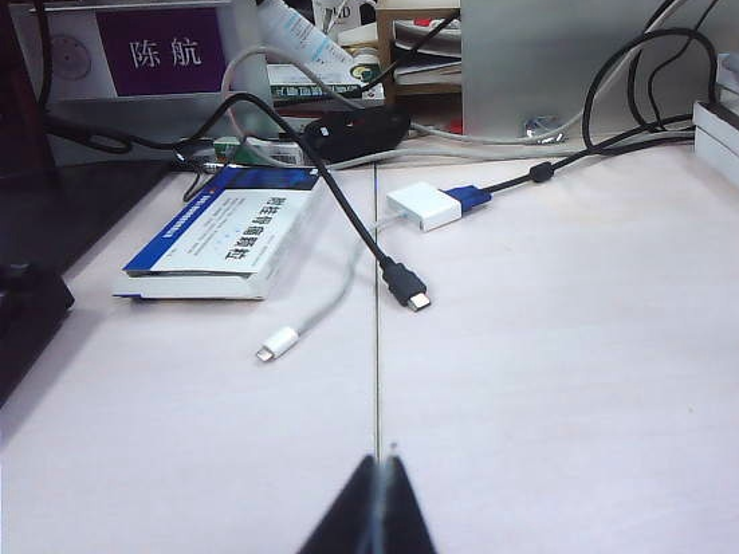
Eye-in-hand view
<question>Sideways adjustment for the blue-and-white box at (x=230, y=234)?
A: right: 15 cm
B: left: 15 cm</question>
<answer>B</answer>
<question>In this image, how far are the gripper's fingertips from the white adapter at (x=423, y=207)?
A: 42 cm
B: 147 cm
C: 78 cm</question>
<answer>A</answer>
<question>What forward advance puts the fingertips level with the blue-and-white box at (x=230, y=234)?
A: 18 cm
B: 34 cm</question>
<answer>B</answer>
